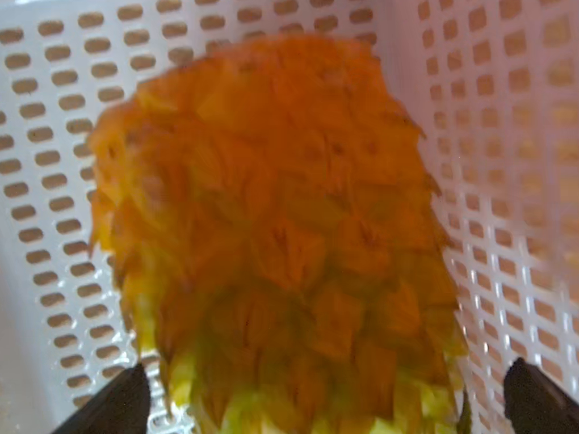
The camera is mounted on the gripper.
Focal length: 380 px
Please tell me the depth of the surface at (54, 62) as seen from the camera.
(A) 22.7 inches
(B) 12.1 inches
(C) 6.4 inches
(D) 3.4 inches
C

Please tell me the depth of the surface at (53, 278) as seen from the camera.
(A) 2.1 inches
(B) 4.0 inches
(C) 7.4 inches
C

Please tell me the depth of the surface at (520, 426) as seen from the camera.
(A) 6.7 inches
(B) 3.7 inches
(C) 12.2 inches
B

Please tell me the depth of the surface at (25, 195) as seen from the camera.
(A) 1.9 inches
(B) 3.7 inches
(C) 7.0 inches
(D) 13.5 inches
C

